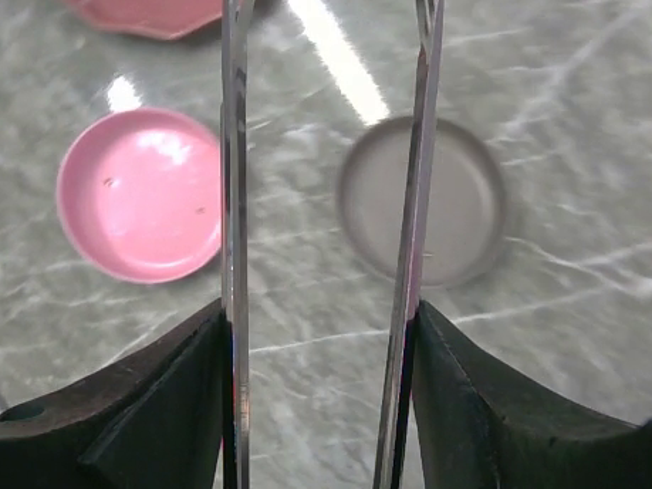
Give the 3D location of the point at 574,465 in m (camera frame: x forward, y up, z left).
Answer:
(0.046, -0.018, -0.021)

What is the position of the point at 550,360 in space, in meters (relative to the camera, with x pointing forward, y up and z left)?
(0.376, -0.079, -0.153)

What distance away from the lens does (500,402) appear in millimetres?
79

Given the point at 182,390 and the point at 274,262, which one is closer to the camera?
the point at 182,390

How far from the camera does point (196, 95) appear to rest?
38.4 cm

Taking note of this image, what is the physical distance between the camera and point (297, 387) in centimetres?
39.3

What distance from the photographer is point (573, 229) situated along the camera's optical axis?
369 millimetres

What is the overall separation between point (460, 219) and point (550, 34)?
134 millimetres

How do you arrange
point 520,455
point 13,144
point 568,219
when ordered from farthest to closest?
point 13,144, point 568,219, point 520,455

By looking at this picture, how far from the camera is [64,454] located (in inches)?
2.38

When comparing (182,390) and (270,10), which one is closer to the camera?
(182,390)

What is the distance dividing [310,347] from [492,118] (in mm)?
198

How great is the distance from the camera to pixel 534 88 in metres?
0.364

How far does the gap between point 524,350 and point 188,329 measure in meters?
0.311

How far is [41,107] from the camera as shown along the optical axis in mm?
395

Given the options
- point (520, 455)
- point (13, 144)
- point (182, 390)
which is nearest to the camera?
point (520, 455)

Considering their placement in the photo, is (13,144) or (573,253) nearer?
(573,253)

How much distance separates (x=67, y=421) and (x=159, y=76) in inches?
13.88

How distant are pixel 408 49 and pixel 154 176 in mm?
191

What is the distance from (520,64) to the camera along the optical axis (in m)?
0.364

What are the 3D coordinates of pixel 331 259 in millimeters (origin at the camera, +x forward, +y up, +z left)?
(384, -10, -4)

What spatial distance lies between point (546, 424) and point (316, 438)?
1.142ft

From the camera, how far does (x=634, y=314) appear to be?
36.9 cm
